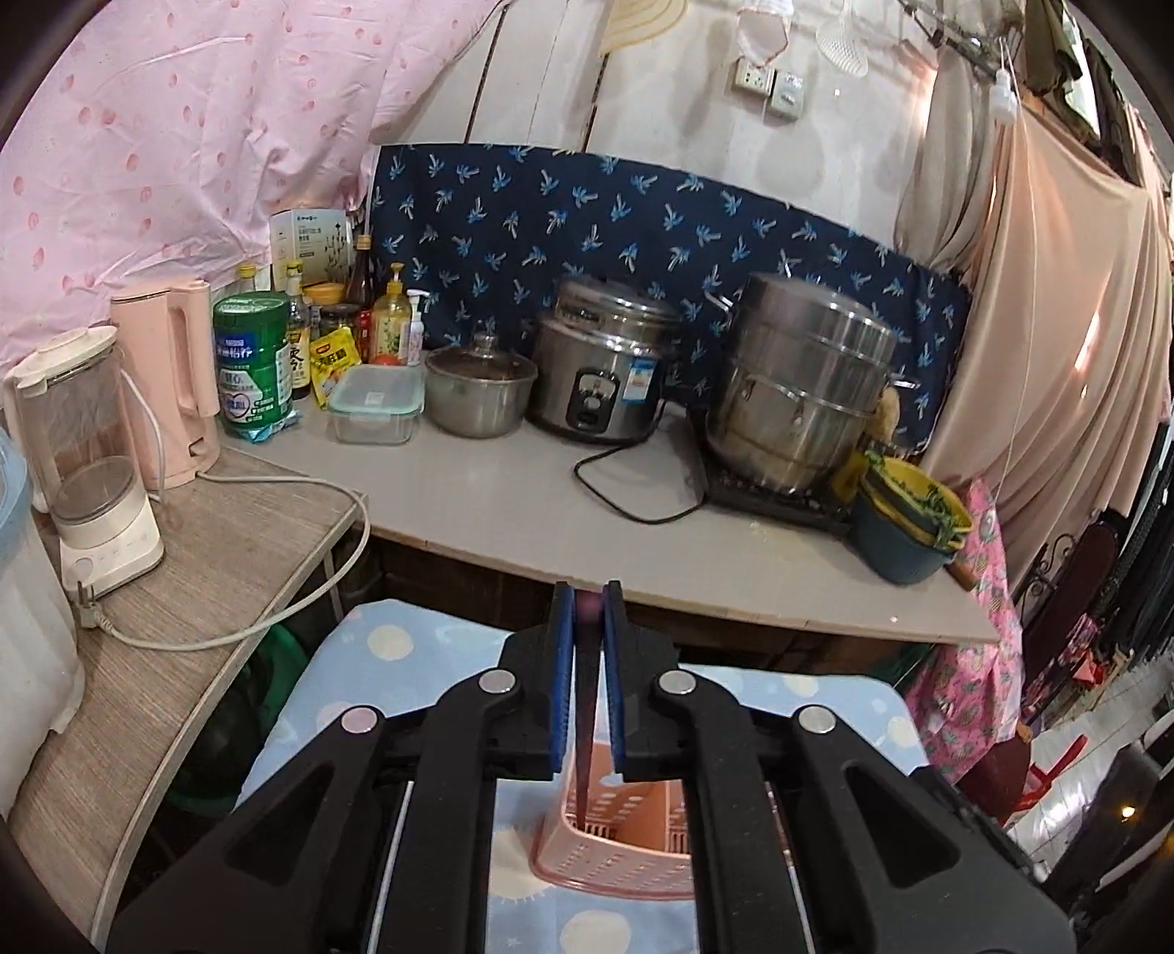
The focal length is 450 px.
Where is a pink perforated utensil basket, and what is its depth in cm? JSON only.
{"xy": [624, 852], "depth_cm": 17.0}
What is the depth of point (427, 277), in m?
0.945
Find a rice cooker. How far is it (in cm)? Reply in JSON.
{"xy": [602, 368], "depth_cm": 69.3}
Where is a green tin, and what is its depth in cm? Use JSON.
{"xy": [250, 360], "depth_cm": 48.4}
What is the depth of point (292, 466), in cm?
53.1
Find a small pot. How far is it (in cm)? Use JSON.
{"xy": [478, 386], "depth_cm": 66.0}
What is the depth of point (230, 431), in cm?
53.3
